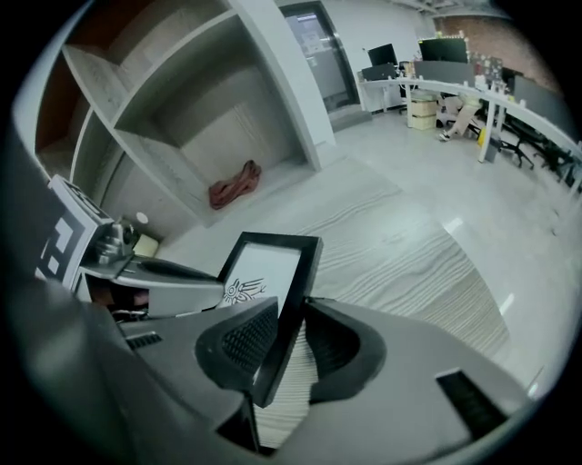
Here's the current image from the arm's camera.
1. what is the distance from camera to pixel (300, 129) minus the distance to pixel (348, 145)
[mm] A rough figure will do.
-1544 millimeters
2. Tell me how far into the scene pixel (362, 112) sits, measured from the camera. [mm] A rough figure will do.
2063 millimeters
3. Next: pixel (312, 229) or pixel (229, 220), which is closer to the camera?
pixel (312, 229)
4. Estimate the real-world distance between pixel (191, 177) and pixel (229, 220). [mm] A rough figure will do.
152 millimeters
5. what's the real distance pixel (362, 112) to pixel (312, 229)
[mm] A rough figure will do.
3353 millimeters
